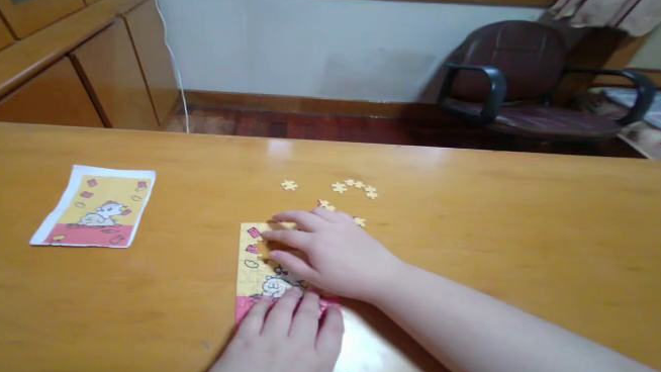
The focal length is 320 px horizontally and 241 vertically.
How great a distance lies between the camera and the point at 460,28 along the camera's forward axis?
1595mm

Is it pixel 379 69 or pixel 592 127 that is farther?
pixel 379 69

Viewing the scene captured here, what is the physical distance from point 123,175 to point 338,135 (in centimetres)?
159.5

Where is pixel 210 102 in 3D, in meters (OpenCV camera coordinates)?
(-0.681, -0.636, 1.686)

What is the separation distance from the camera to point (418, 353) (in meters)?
0.295

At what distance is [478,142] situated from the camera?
1823 mm

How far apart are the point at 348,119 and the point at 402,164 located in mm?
1531

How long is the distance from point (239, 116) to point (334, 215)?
1618mm

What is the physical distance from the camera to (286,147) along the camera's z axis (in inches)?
19.93

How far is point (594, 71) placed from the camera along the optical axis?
5.616 ft

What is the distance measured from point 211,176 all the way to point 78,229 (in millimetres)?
183

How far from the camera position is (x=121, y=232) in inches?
12.64

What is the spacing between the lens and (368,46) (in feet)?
5.173

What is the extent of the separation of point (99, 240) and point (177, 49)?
1.543 meters

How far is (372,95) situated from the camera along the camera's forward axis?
1.795m

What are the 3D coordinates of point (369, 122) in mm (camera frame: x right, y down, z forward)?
(212, -509, 1974)

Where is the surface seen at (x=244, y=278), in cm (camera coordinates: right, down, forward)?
(-9.0, 12.7, 31.9)

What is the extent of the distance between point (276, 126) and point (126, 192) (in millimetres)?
1511

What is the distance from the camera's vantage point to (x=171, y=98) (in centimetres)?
151.2
